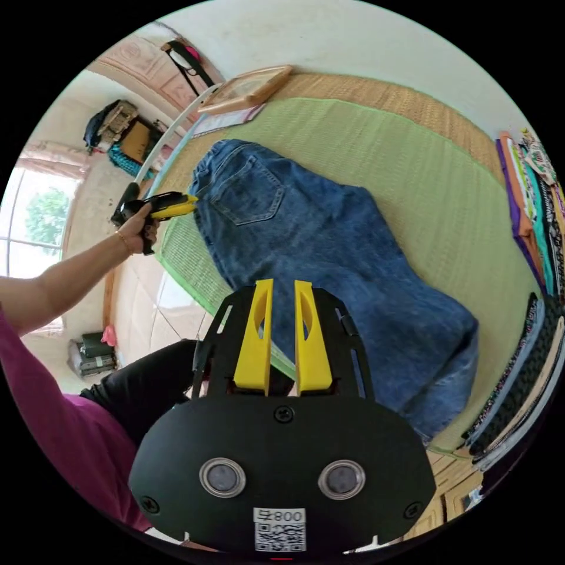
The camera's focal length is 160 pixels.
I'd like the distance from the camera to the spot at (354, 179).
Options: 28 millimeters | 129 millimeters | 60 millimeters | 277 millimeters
277 millimeters
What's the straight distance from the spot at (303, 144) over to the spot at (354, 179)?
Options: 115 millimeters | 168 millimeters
168 millimeters
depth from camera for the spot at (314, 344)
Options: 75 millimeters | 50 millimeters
75 millimeters
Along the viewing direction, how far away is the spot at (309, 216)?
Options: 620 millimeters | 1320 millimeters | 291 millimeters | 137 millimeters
291 millimeters
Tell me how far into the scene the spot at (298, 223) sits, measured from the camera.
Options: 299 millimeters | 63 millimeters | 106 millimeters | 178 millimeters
299 millimeters
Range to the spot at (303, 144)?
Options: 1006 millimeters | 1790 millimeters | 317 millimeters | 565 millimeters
317 millimeters
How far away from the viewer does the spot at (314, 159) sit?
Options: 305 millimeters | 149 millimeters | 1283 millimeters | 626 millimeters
305 millimeters
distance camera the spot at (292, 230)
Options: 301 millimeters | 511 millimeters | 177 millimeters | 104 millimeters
301 millimeters
